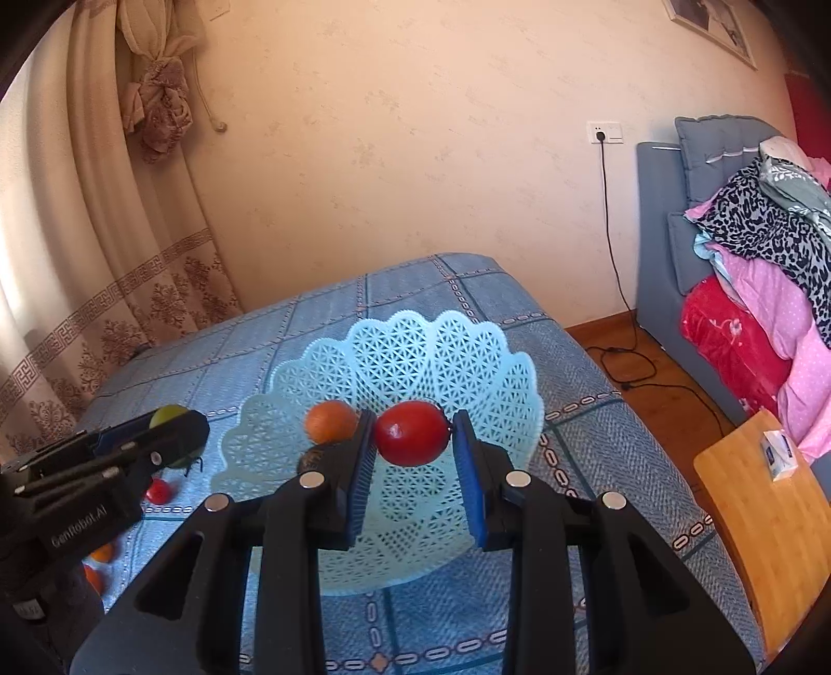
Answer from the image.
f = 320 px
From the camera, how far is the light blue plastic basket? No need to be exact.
17 cm
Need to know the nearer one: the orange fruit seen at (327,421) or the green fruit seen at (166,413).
The green fruit
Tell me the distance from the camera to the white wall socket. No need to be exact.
87 cm
